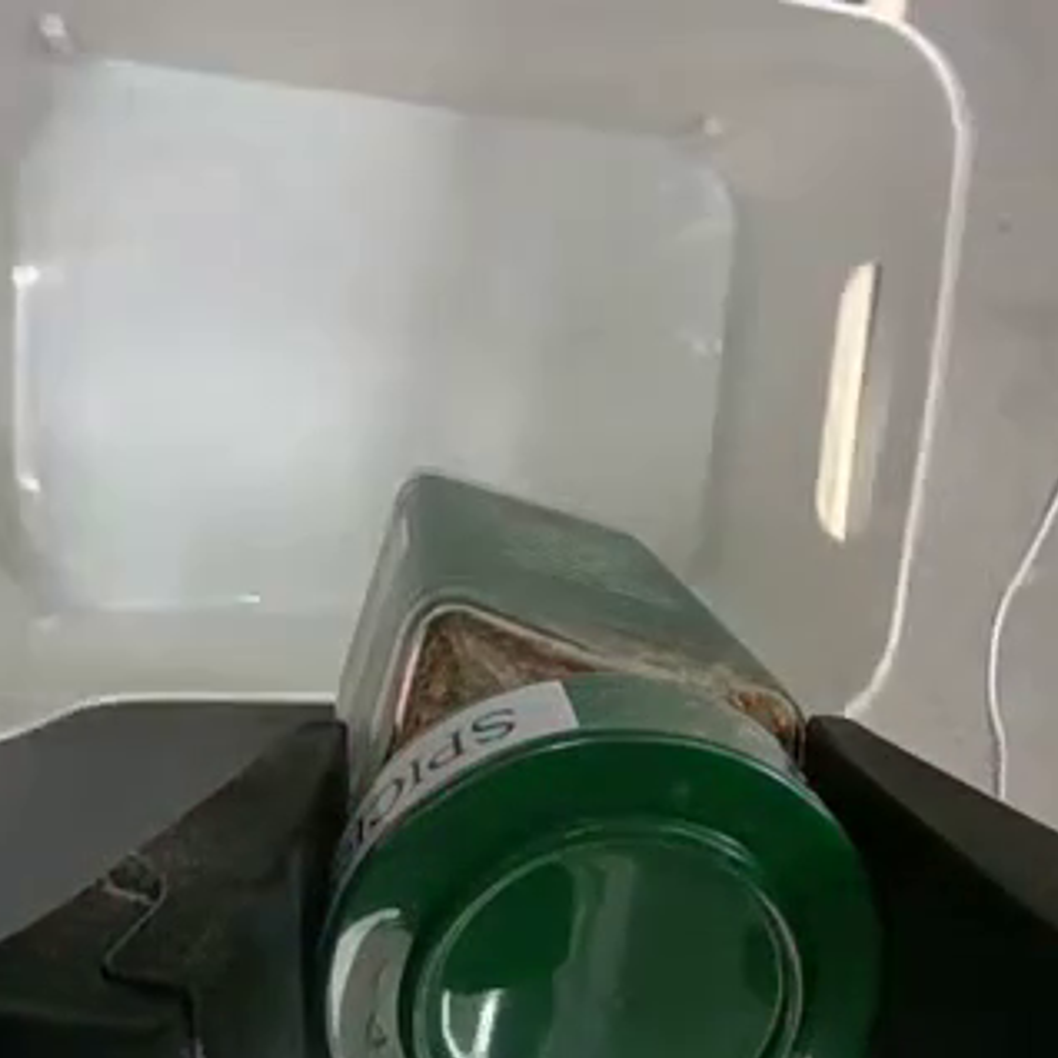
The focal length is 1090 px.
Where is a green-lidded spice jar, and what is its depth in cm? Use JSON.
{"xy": [600, 986], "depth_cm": 8.2}
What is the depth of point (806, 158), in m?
0.23
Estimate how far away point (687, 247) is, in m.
0.27
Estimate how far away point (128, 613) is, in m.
0.25
